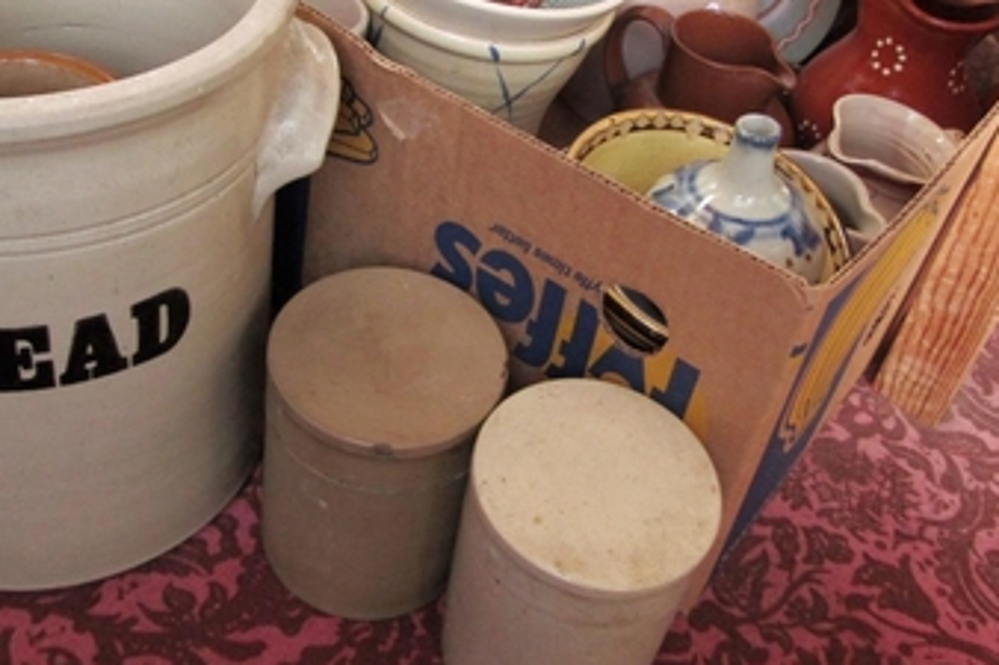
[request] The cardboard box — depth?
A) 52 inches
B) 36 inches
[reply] B)
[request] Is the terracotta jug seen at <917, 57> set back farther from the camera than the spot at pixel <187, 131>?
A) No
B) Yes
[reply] B)
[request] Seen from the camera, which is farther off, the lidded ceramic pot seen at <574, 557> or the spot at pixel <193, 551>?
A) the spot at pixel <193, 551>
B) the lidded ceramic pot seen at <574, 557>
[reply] A)
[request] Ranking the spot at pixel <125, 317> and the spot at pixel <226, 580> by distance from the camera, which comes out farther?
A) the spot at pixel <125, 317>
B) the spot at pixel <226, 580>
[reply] B)
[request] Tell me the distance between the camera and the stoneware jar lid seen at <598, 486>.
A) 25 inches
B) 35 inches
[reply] B)
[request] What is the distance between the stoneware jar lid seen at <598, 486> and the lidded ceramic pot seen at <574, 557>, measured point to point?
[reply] 2 inches
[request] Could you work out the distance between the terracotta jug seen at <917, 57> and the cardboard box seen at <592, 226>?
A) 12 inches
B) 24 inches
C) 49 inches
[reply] A)
